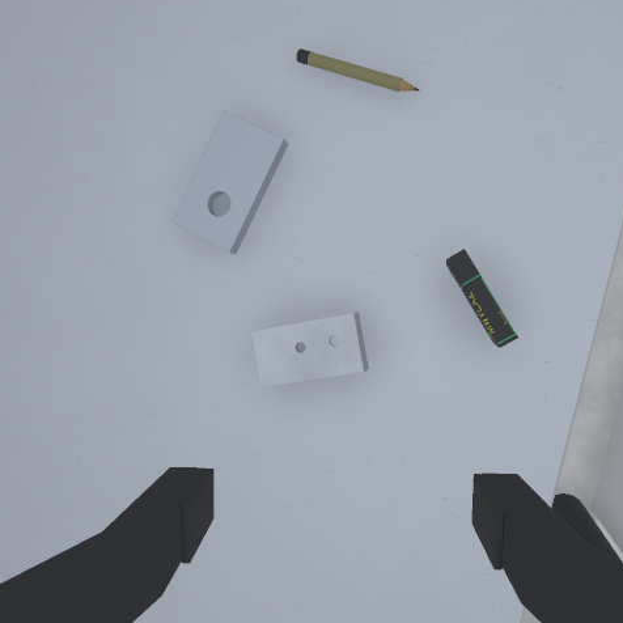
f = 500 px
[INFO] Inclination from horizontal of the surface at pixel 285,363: 0°
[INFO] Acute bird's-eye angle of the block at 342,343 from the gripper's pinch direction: 11°
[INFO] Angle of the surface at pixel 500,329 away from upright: 90°
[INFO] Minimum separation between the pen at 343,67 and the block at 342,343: 16.9 centimetres
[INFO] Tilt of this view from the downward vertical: 16°
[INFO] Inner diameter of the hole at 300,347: 0.8 centimetres
